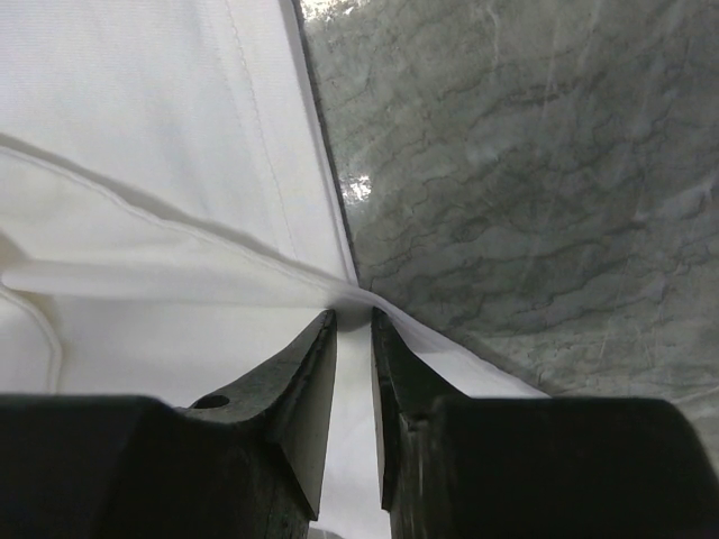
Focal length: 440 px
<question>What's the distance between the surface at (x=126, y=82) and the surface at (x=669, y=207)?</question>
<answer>approx. 14.6 centimetres</answer>
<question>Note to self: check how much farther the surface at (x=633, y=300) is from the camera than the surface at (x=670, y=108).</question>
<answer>approx. 2.8 centimetres</answer>
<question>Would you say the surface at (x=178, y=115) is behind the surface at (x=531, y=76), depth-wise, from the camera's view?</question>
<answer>yes</answer>
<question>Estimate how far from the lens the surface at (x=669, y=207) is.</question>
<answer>approx. 10.6 centimetres</answer>
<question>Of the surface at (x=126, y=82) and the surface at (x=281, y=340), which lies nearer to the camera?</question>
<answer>the surface at (x=126, y=82)</answer>
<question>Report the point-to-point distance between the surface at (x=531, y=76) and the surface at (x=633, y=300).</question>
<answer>approx. 6.9 centimetres</answer>
